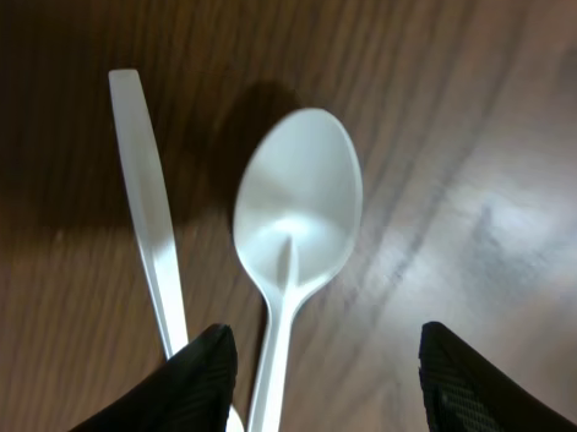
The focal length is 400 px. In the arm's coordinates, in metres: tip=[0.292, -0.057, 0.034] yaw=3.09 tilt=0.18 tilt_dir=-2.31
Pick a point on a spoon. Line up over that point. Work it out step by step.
Spoon: at (143, 176)
Going straight down, the gripper lands at: (307, 275)
Offset right in the image ≈ -0.051 m
Offset up in the image ≈ 0.035 m
Image right, in the arm's axes = (cos(yaw), sin(yaw)) = (cos(3.09), sin(3.09)) = (-0.999, 0.052)
Image up, in the arm's axes = (-sin(yaw), cos(yaw)) = (-0.052, -0.999)
Move = offset right · image right + offset up · image up = -0.051 · (-0.999, 0.052) + 0.035 · (-0.052, -0.999) = (0.049, -0.038) m
Goal = tip + move = (0.292, -0.057) + (0.049, -0.038) = (0.341, -0.095) m
Distance to move = √(0.049² + (-0.038)²) = 0.062 m
Already lined up (within 0.02 m)? 0.062 ≥ 0.02, so no
